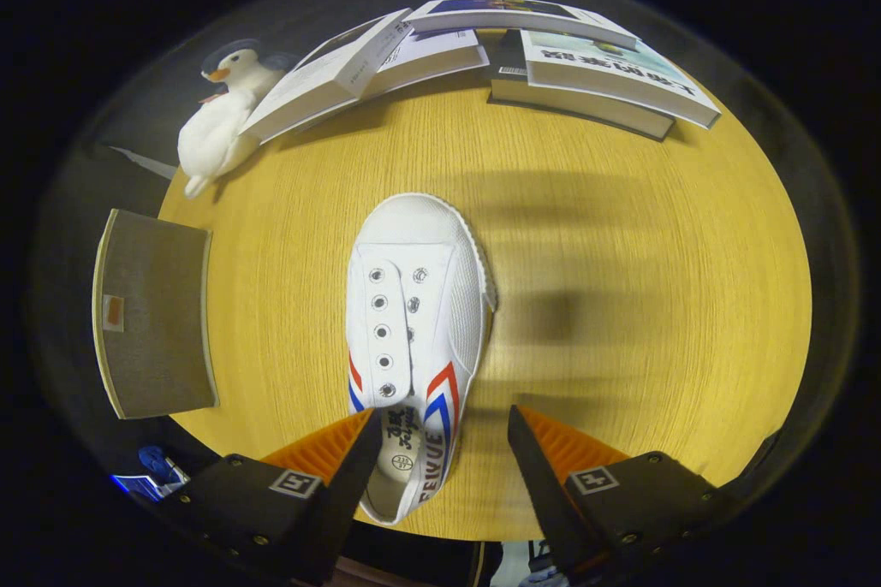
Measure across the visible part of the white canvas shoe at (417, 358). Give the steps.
True span ≈ 7.5 cm
Opposite edges: (348, 358), (479, 358)
Apparent span = 479 - 348 = 131 px
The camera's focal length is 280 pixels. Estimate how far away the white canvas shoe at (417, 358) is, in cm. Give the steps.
Distance from the camera = focal length · true span / apparent span = 280 · 7.5 / 131 = 16.0 cm
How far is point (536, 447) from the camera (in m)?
0.103
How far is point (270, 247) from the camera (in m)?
0.248
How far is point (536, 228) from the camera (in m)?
0.186
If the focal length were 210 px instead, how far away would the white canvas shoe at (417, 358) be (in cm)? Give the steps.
Distance from the camera = focal length · true span / apparent span = 210 · 7.5 / 131 = 12.0 cm
